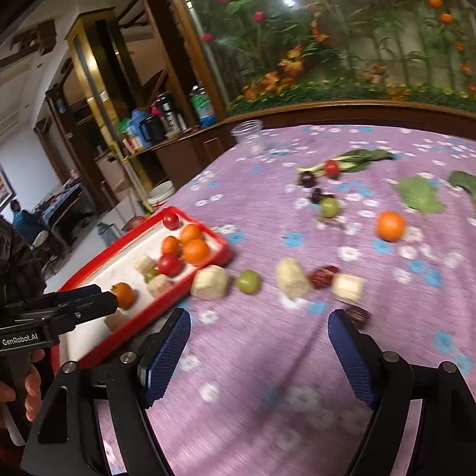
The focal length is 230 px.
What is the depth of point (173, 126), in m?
1.54
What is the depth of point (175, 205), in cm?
45.8
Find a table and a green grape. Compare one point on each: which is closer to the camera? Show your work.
Table: at (411, 329), depth ≈ 15.5 cm
Green grape: at (248, 281), depth ≈ 23.0 cm
Comparison: 15.5 < 23.0
Closer: table
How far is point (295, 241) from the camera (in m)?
0.28
